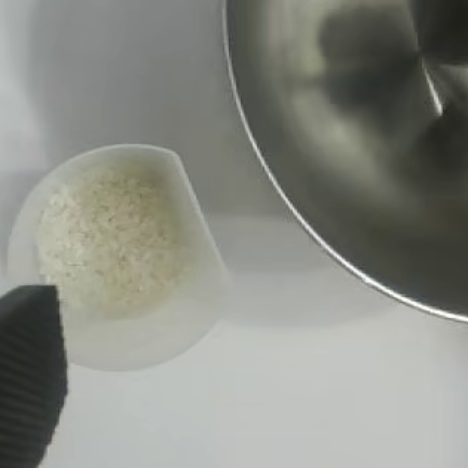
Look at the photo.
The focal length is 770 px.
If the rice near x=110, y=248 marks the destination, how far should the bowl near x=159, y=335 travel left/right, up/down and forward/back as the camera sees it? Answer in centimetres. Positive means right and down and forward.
-1.8, -3.4, -0.3

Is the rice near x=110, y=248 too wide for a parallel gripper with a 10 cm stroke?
no

